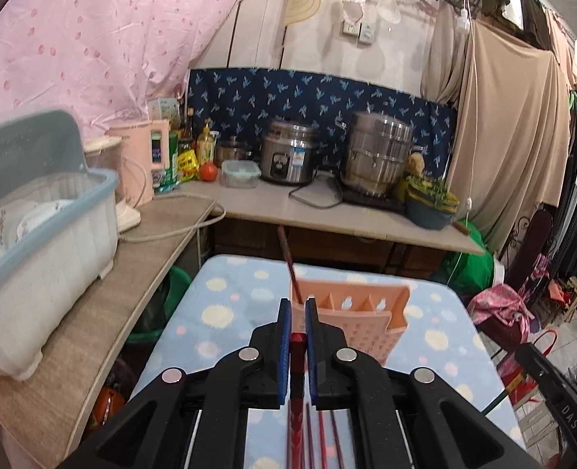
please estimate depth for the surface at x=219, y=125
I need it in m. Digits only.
1.227
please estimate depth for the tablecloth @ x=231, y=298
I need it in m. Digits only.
0.504
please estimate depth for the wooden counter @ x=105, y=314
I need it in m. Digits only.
0.319
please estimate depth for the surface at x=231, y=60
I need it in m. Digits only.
1.112
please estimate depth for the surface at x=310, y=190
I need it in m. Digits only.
1.061
